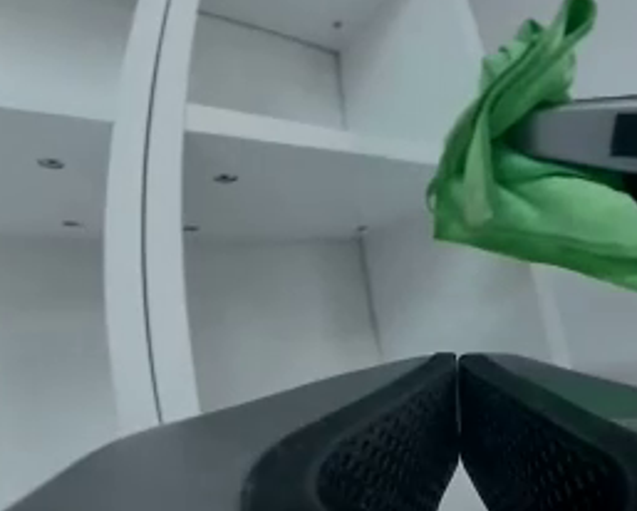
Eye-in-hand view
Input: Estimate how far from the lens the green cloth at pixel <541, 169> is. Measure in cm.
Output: Around 15 centimetres.
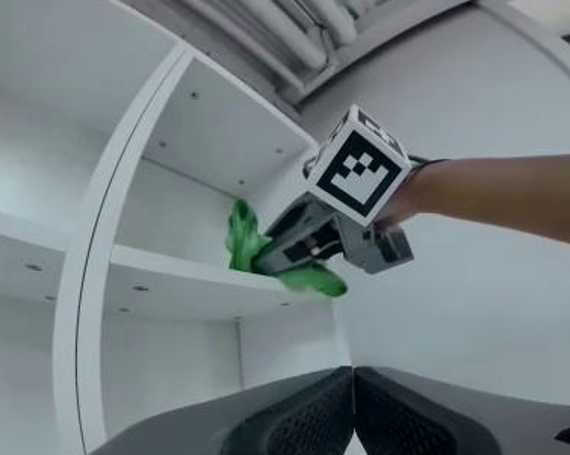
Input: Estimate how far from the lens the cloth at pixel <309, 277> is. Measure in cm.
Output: Around 24 centimetres.
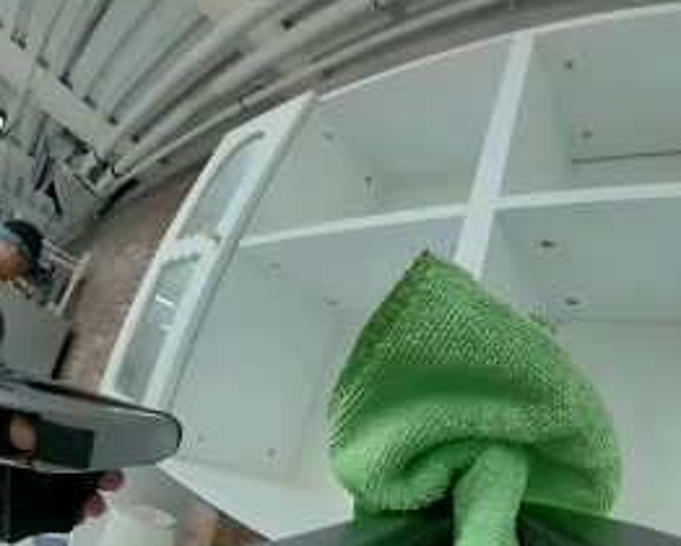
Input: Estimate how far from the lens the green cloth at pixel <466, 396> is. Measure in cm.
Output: Around 9 centimetres.
